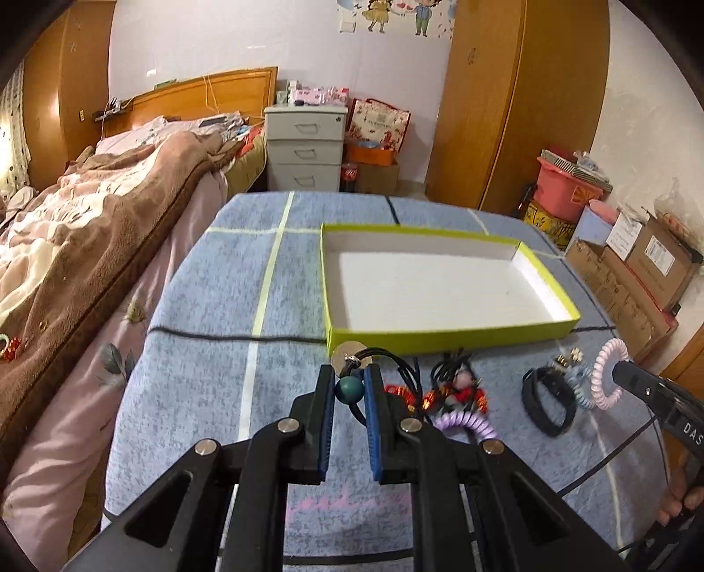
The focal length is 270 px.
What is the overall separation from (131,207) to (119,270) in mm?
235

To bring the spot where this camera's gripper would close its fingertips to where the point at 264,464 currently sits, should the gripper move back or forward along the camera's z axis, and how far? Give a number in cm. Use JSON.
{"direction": "back", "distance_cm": 7.4}

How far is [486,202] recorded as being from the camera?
102.9cm

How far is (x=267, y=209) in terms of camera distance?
14.26 inches

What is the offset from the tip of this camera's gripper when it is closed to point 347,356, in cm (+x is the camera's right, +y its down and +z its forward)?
(0.0, -0.9, 0.1)

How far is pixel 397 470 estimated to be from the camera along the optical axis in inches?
2.49

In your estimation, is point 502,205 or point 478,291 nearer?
point 478,291

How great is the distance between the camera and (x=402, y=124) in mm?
1334

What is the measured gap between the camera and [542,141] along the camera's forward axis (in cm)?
77.1

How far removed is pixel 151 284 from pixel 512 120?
1287 millimetres

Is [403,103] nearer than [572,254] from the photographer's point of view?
No

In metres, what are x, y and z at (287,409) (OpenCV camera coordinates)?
(-0.041, 0.073, 0.172)

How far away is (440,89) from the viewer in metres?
1.262

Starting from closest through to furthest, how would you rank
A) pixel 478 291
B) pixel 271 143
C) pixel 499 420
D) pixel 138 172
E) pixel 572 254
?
pixel 499 420 < pixel 478 291 < pixel 572 254 < pixel 138 172 < pixel 271 143

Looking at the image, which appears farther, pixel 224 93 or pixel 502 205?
pixel 224 93

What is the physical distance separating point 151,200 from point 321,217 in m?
0.499

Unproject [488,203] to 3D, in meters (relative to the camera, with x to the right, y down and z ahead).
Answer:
(0.627, -0.443, 1.032)

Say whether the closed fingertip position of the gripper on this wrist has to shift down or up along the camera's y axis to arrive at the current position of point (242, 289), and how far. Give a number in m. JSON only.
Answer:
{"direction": "up", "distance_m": 0.048}

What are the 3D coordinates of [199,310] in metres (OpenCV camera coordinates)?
(-0.133, 0.007, 0.218)

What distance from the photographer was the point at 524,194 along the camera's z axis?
95.0 cm

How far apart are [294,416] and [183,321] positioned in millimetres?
176

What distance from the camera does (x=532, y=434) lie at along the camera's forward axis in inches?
6.35

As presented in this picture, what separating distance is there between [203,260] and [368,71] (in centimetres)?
167.8

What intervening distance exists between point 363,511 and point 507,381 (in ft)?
0.515

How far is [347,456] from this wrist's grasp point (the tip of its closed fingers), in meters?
0.065

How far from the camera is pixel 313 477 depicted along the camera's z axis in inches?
2.40

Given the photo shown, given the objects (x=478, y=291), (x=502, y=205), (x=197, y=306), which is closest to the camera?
(x=197, y=306)
